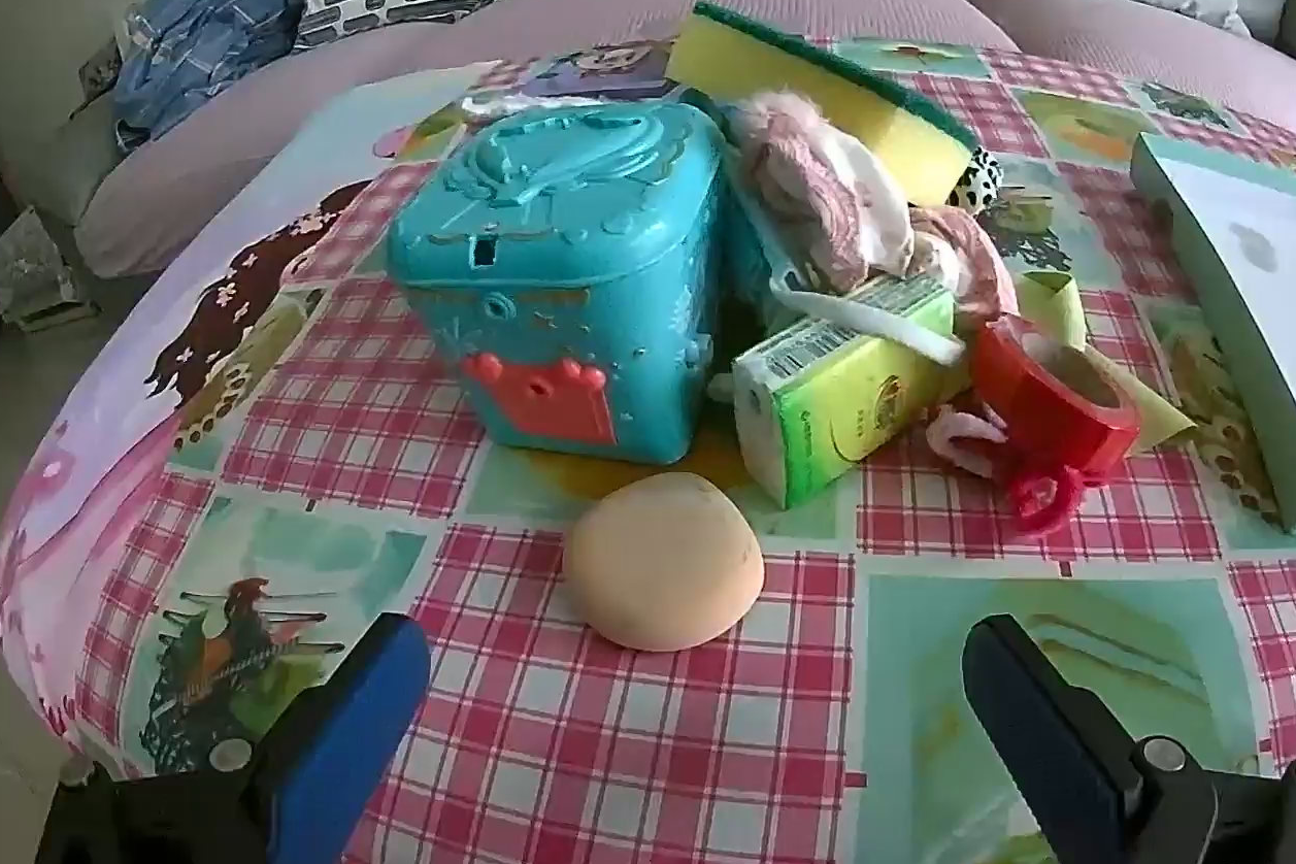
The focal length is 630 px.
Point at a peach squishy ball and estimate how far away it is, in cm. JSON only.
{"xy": [662, 561], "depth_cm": 15.2}
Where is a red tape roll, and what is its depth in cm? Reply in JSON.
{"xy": [1057, 396], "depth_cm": 14.0}
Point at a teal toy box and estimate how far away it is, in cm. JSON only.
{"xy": [567, 277], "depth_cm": 12.8}
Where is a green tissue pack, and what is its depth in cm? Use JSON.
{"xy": [835, 391], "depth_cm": 15.0}
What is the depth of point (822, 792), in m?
0.12
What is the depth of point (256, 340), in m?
0.26
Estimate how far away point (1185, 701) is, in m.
0.12
